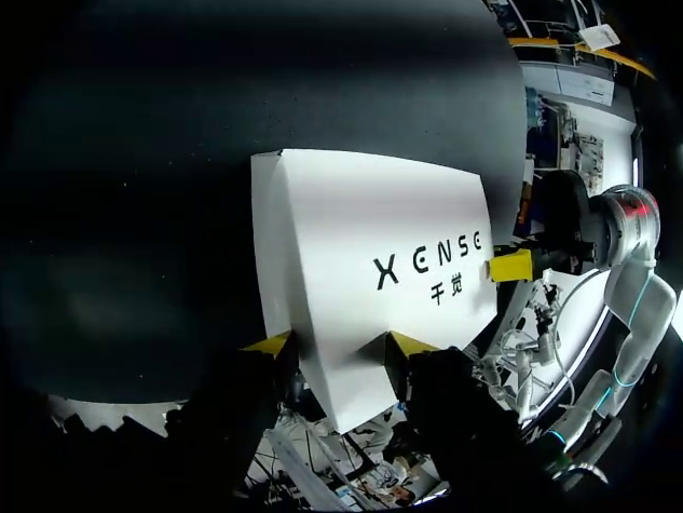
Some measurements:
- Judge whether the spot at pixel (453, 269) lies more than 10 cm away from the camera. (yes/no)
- yes
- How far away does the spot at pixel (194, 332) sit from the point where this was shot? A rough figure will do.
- 13 cm
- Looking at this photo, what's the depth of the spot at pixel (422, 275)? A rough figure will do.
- 12 cm
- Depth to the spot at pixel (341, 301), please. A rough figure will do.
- 9 cm
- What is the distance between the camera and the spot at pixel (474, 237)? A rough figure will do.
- 16 cm
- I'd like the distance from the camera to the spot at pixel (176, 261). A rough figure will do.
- 11 cm
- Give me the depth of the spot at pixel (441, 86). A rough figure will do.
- 18 cm
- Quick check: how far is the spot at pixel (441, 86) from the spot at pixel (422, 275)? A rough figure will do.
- 22 cm
